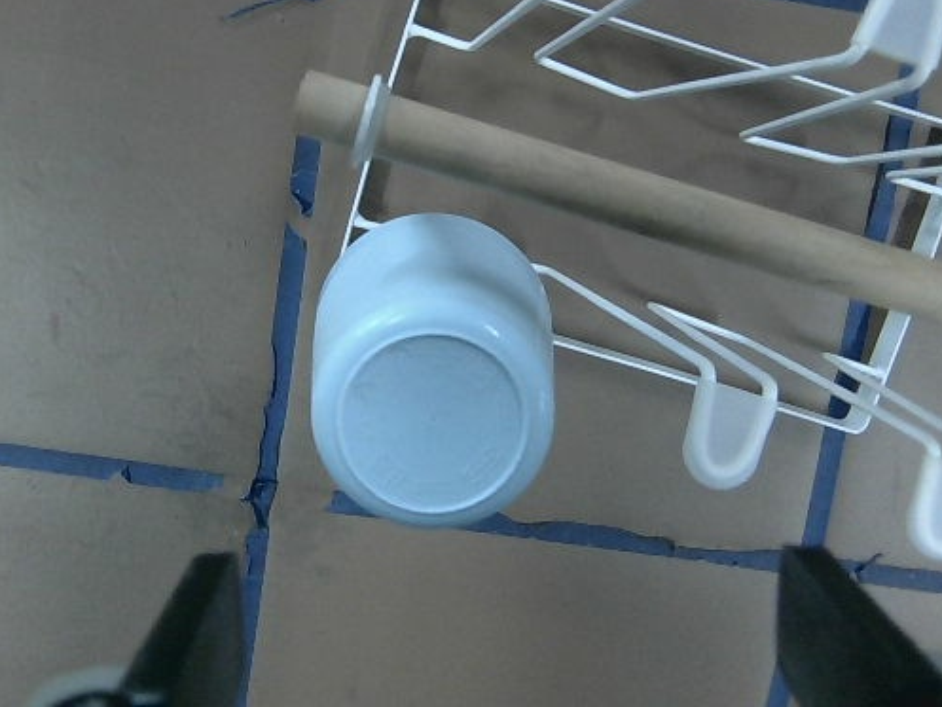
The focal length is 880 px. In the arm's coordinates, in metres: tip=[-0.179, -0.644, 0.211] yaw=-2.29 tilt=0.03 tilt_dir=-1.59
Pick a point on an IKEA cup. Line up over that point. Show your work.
IKEA cup: pixel (433, 395)
Going straight down, the gripper lands at: (488, 489)
Offset right in the picture: about -0.012 m
Offset up in the picture: about 0.023 m
Picture right, in the arm's axes = (cos(yaw), sin(yaw)) = (cos(-2.29), sin(-2.29)) = (-0.659, -0.752)
Picture up, in the arm's axes = (-sin(yaw), cos(yaw)) = (0.752, -0.659)
Move = offset right * picture right + offset up * picture up = -0.012 * (-0.659, -0.752) + 0.023 * (0.752, -0.659) = (0.025, -0.006) m
New position = tip + move = (-0.179, -0.644) + (0.025, -0.006) = (-0.154, -0.650) m
Length of the move = sqrt(0.025^2 + (-0.006)^2) = 0.026 m
Lined up to begin with (within 0.02 m)? 0.026 >= 0.02, so no
